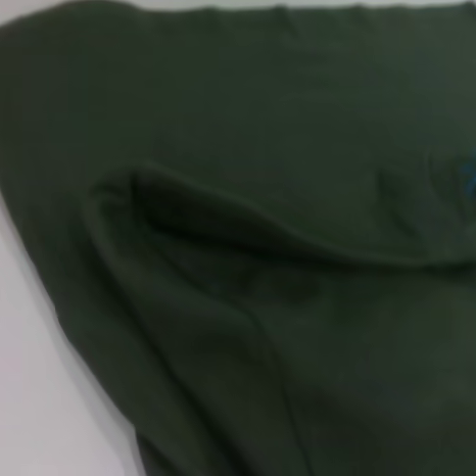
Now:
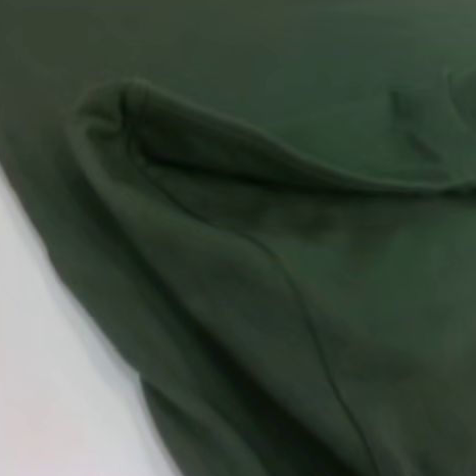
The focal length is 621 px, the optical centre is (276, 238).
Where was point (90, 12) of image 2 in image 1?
[104, 87]
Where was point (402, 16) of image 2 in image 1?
[391, 97]
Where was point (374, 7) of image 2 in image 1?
[365, 88]
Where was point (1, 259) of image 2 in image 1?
[14, 322]
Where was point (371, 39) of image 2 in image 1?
[361, 118]
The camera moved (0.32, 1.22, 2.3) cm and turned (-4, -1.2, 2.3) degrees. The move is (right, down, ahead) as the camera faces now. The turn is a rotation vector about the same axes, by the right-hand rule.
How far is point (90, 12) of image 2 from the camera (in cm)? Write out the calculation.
Match in image 1: (104, 87)
Lens distortion: small
Corrected for the turn = (104, 87) rotated by (4, 1.2, -2.3) degrees = (108, 48)
Parallax in y = 48 − 12 = 36 px
Pixels from centre = 48 − 238 = -190 px
Depth = (focal length × move down − pixels from centre × move ahead) ÷ parallax = (621 × 1.22 − (-190) × 2.3) ÷ 36 = (757.62 − (-437)) ÷ 36 = 1194.62 ÷ 36 = 33.2 cm
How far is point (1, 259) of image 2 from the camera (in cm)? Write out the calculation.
Match in image 1: (14, 322)
Lens distortion: small
Corrected for the turn = (14, 322) rotated by (4, 1.2, -2.3) degrees = (34, 288)
Parallax in x = 34 − 1 = 33 px
Pixels from centre = 34 − 276 = -242 px
Depth = (focal length × move right − pixels from centre × move ahead) ÷ parallax = (621 × 0.32 − (-242) × 2.3) ÷ 33 = (198.72 − (-556.6)) ÷ 33 = 755.32 ÷ 33 = 22.9 cm
